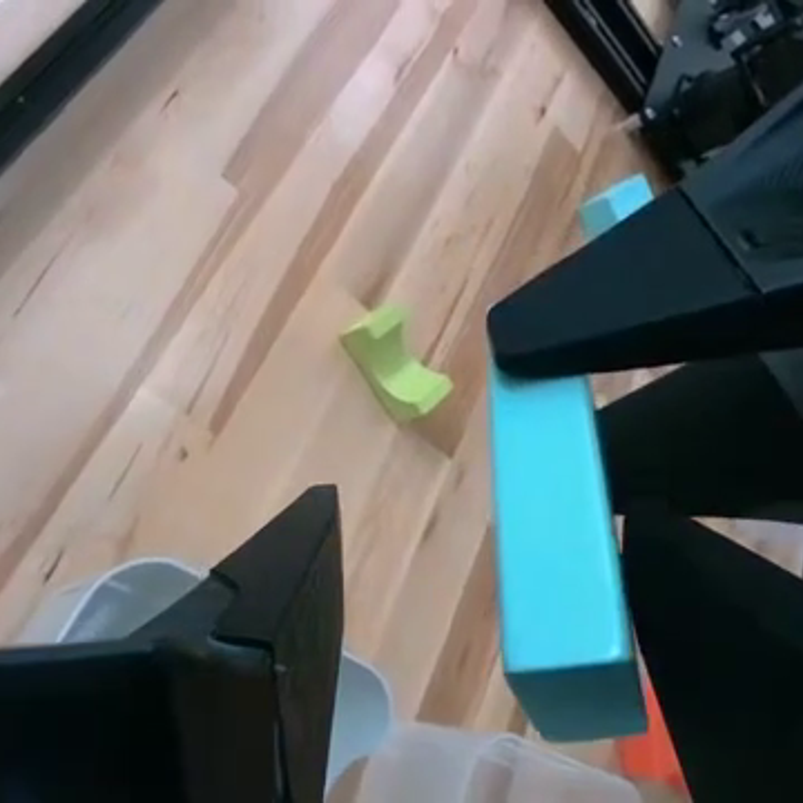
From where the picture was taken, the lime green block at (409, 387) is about 0.416 m away.
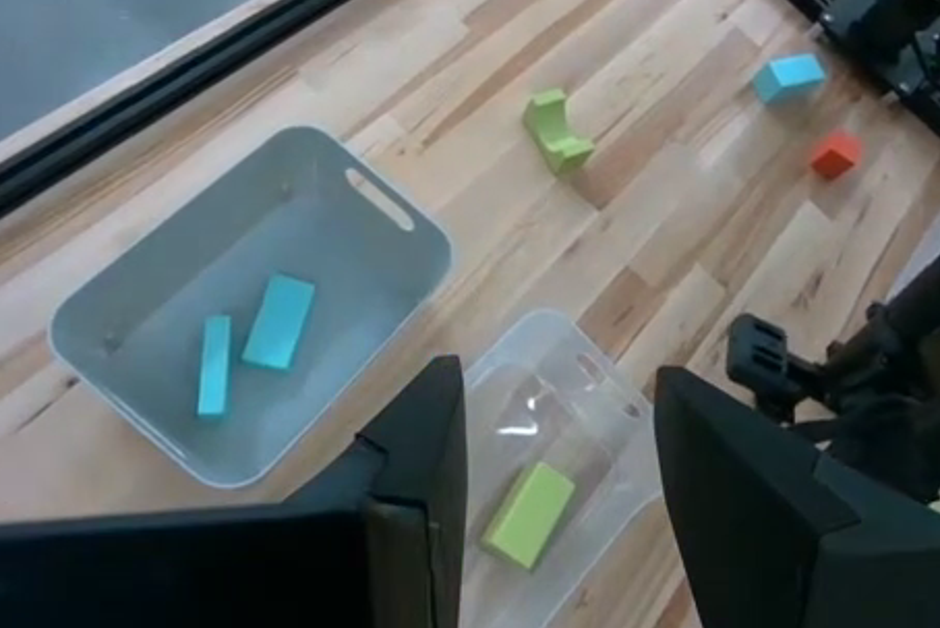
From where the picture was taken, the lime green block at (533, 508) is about 0.427 m away.
